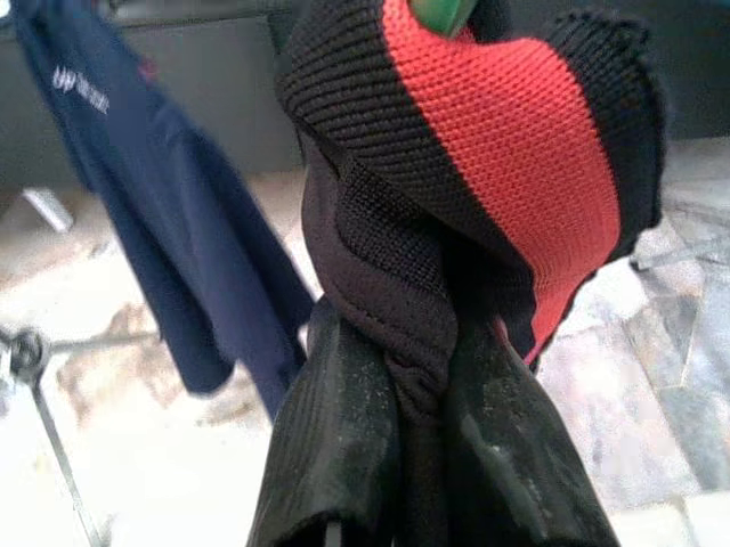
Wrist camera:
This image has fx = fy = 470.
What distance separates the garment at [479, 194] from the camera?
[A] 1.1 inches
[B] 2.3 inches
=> B
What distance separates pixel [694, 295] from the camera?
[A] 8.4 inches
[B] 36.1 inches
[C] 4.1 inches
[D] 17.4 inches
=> B
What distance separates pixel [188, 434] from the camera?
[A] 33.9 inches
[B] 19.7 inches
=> A
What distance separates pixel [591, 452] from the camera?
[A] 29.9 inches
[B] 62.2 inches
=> A
